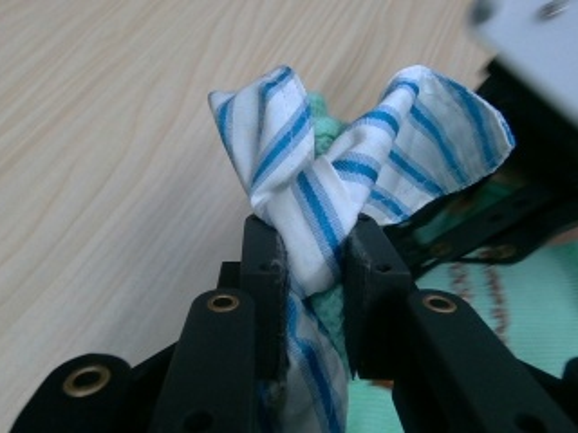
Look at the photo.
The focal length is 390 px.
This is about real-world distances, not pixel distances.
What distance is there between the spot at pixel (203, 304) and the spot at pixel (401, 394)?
Best guess: 41 mm.

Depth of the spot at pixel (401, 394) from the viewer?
74 mm.

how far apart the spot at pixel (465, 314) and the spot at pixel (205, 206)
~160 mm

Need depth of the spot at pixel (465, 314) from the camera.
Looks like 69 mm.

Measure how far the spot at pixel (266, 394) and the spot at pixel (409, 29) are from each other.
Around 300 mm, point to point.

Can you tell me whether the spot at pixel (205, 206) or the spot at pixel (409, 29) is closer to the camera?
Going with the spot at pixel (205, 206).

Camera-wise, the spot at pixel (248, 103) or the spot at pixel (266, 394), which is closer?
The nearer one is the spot at pixel (266, 394).

